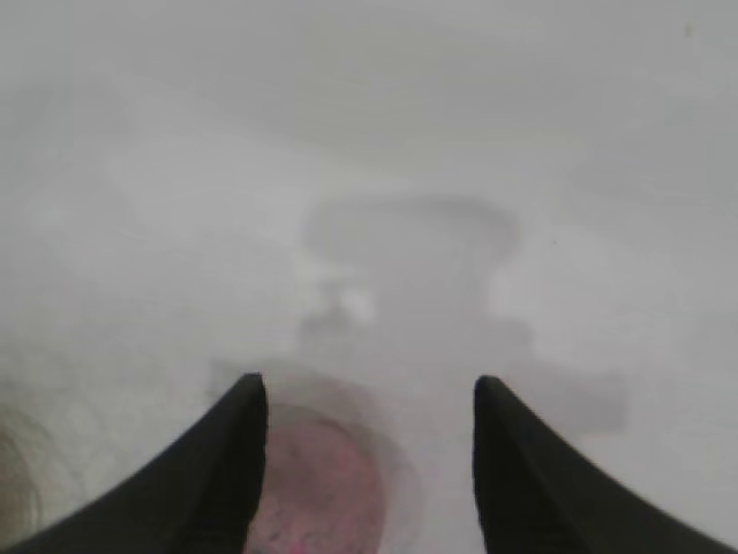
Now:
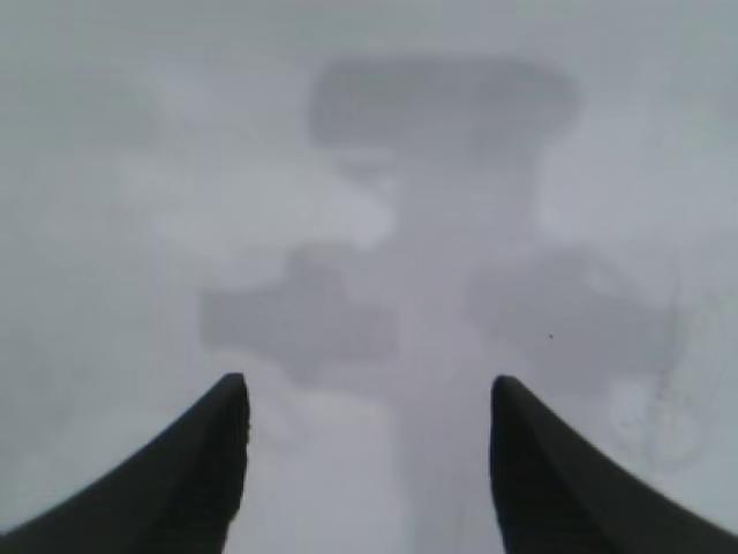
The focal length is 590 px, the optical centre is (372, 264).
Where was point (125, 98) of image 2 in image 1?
[476, 203]
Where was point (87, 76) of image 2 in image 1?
[448, 175]
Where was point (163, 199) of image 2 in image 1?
[480, 297]
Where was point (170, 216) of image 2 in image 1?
[482, 314]
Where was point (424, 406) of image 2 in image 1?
out of view
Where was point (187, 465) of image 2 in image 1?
on the gripper
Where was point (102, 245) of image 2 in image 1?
[408, 320]
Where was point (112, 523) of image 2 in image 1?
on the gripper
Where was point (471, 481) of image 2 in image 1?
out of view
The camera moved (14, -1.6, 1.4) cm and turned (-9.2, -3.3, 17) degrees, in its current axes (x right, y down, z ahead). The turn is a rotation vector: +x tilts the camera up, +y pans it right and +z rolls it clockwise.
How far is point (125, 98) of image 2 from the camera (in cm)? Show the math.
Same point in image 1: (476, 203)
Lens distortion: small
Without the rotation = (476, 203) rotated by (9.2, 3.3, -17) degrees = (477, 70)
Shift in x = 477 - 125 = 352 px
Pixels from centre = 477 - 372 = 105 px
Depth = (focal length * move right - pixels from centre * move ahead) / shift = (590 * 14 - 105 * 1.4) / 352 = (8260 - 147) / 352 = 8113 / 352 = 23.0 cm
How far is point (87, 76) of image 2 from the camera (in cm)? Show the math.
Same point in image 1: (448, 175)
Lens distortion: small
Without the rotation = (448, 175) rotated by (9.2, 3.3, -17) degrees = (441, 50)
Shift in x = 441 - 87 = 354 px
Pixels from centre = 441 - 372 = 69 px
Depth = (focal length * move right - pixels from centre * move ahead) / shift = (590 * 14 - 69 * 1.4) / 354 = (8260 - 96.6) / 354 = 8163.4 / 354 = 23.1 cm
